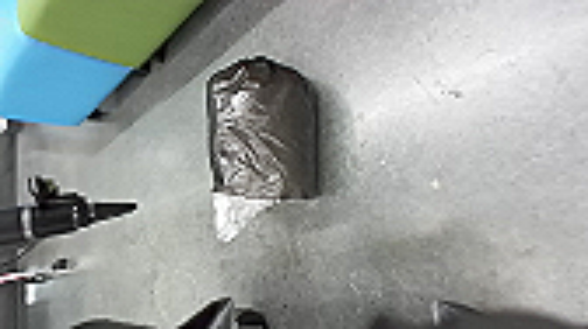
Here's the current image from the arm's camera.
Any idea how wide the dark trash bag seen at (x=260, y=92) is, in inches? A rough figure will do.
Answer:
Something like 9in.
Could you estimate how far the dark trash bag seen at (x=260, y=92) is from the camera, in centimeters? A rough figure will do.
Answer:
The depth is 65cm.
